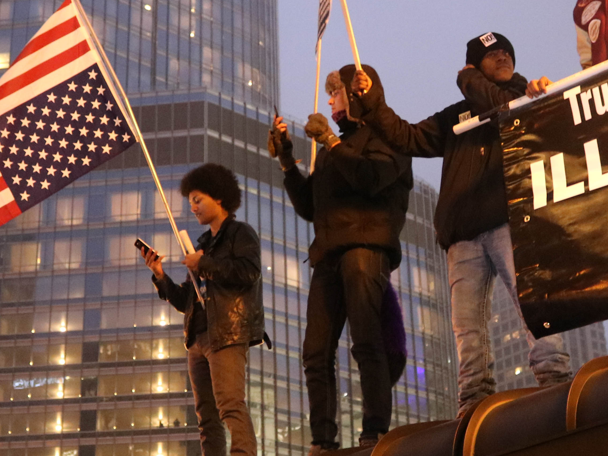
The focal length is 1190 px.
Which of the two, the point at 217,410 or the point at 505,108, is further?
the point at 217,410

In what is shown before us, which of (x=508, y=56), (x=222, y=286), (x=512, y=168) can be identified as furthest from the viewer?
(x=222, y=286)

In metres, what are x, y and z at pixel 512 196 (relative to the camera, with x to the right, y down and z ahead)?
(1.19, -0.18, 6.85)

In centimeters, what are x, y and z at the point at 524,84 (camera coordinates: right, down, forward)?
(150, -98, 813)

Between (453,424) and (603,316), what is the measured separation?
0.99 meters

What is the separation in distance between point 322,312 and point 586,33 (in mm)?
2905

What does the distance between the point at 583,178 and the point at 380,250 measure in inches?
104

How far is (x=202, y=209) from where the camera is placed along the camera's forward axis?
10154 millimetres

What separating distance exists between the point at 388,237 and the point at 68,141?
3.97 m

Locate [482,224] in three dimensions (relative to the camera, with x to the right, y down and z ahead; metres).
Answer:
(1.21, -0.03, 8.10)

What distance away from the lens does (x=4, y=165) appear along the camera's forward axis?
37.3 feet

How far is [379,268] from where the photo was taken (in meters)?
8.87

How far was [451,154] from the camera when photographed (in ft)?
27.4

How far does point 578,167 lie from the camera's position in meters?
6.59

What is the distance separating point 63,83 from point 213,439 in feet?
12.3

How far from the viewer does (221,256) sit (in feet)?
32.6

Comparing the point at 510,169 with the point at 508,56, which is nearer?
the point at 510,169

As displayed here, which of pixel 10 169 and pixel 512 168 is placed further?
pixel 10 169

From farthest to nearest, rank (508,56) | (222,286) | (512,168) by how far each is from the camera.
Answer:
(222,286), (508,56), (512,168)

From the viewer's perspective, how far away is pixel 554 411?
18.5 feet

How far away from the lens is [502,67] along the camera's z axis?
8221 millimetres

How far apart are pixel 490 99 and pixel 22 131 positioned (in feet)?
17.2

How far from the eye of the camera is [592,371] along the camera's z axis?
5.63m
